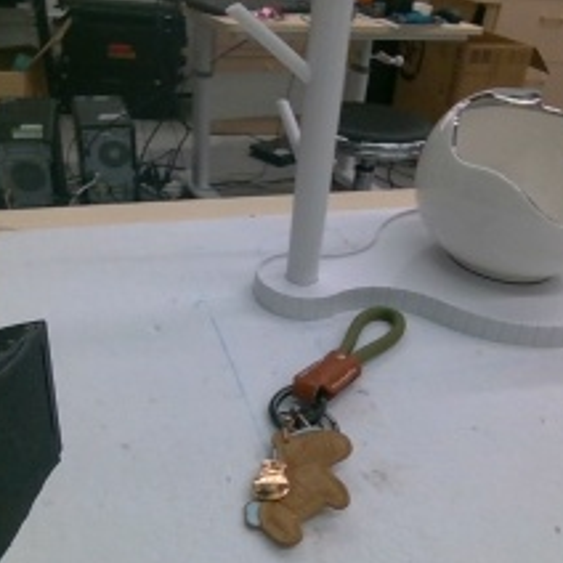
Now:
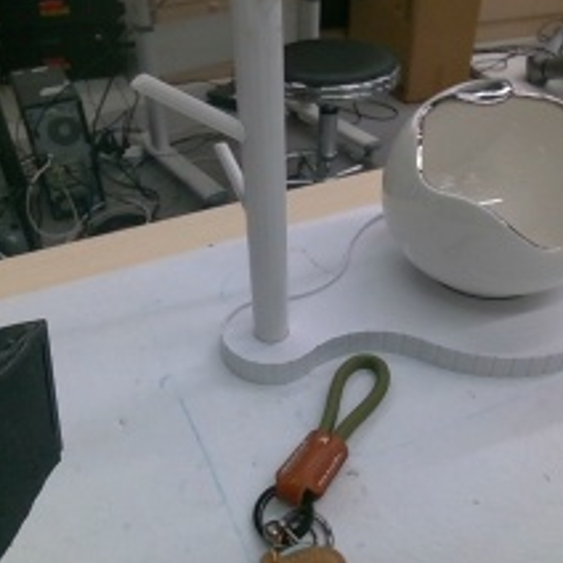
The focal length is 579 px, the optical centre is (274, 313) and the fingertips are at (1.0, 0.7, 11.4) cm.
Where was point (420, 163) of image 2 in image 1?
[455, 141]
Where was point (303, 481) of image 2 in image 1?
[319, 383]
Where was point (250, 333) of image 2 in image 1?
[283, 275]
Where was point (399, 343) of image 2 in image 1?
[417, 303]
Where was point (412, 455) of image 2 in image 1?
[420, 386]
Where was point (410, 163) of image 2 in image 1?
[444, 145]
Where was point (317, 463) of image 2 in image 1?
[333, 372]
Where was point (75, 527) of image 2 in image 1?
[106, 394]
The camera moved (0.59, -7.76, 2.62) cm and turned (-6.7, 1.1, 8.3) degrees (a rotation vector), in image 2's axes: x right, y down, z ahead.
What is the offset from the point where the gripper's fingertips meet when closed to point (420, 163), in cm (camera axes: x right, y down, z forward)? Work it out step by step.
Match in image 1: (455, 141)
Lens distortion: small
Without the rotation = (455, 141) rotated by (6.7, -1.1, -8.3) degrees = (418, 41)
Parallax in y = 41 - 163 = -122 px
Pixels from centre = 41 - 313 = -272 px
Depth = (focal length * move down - pixels from centre * move ahead) / parallax = (579 * (-7.76) - (-272) * 2.62) / (-122) = (-4493.04 - (-712.64)) / (-122) = -3780.4 / (-122) = 31.0 cm
Right of the camera = (x - centre x) * depth / focal length = (420 - 274) * 31.0 / 579 = 7.8 cm
Down from the camera = (y - centre y) * depth / focal length = (163 - 313) * 31.0 / 579 = -8.0 cm
From the fingertips = (right, down, depth) - fingertips = (7.8, -8.0, 31.0) - (1.0, 0.7, 11.4) = (6.8, -8.7, 19.6) cm
Would the fingertips close on that exact spot? no
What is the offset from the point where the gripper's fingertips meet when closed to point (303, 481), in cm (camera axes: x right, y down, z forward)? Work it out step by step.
Match in image 1: (319, 383)
Lens distortion: small
Without the rotation = (319, 383) rotated by (6.7, -1.1, -8.3) degrees = (312, 309)
Parallax in y = 309 - 481 = -172 px
Pixels from centre = 309 - 313 = -4 px
Depth = (focal length * move down - pixels from centre * move ahead) / parallax = (579 * (-7.76) - (-4) * 2.62) / (-172) = (-4493.04 - (-10.48)) / (-172) = -4482.56 / (-172) = 26.1 cm
Right of the camera = (x - centre x) * depth / focal length = (303 - 274) * 26.1 / 579 = 1.3 cm
Down from the camera = (y - centre y) * depth / focal length = (481 - 313) * 26.1 / 579 = 7.6 cm
From the fingertips = (right, down, depth) - fingertips = (1.3, 7.6, 26.1) - (1.0, 0.7, 11.4) = (0.3, 6.9, 14.7) cm
Would the fingertips close on that exact spot? no
